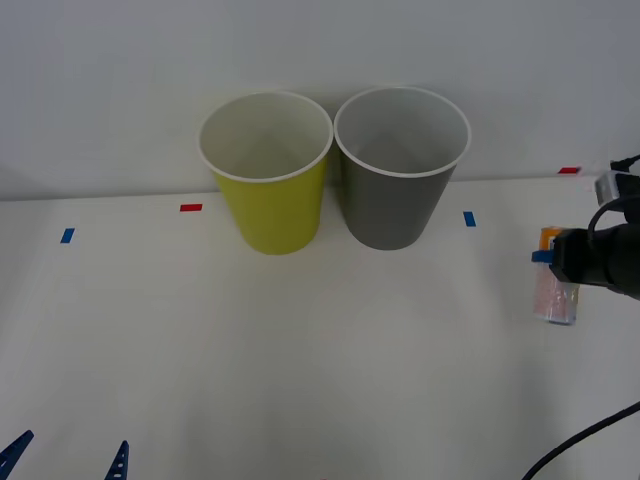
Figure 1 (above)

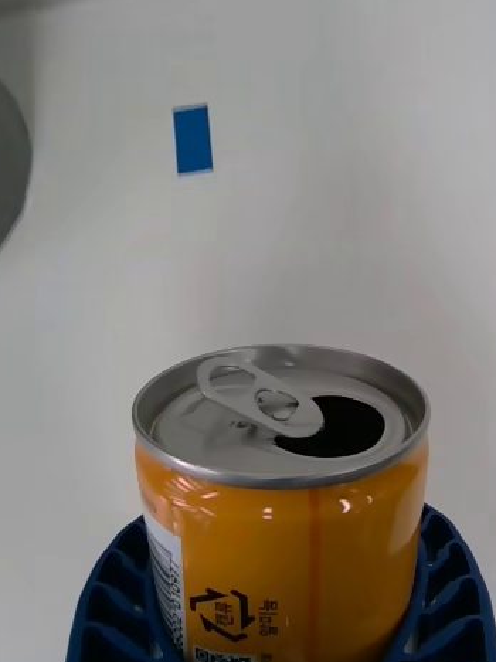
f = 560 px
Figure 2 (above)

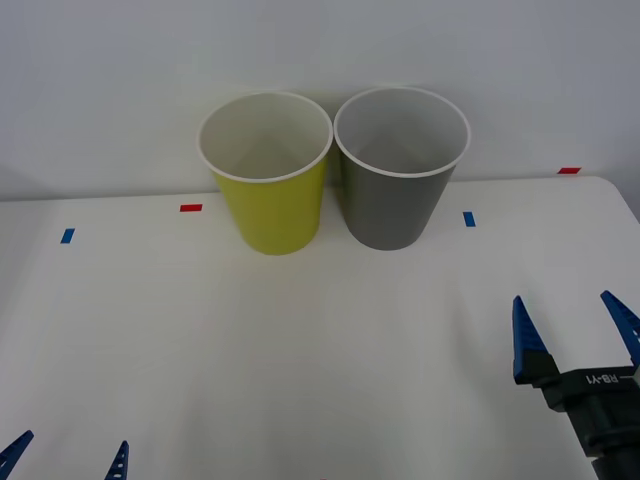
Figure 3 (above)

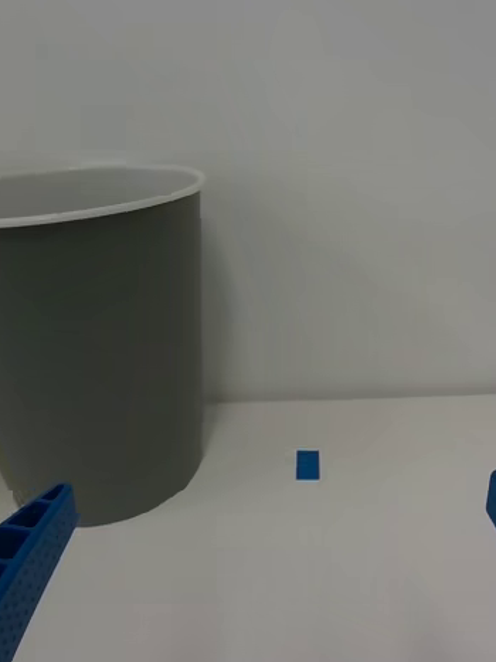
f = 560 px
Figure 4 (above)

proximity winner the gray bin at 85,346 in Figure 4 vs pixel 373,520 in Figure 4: the gray bin at 85,346 in Figure 4
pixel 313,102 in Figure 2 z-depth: 28.7 cm
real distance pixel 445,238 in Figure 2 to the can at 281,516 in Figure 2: 21.0 cm
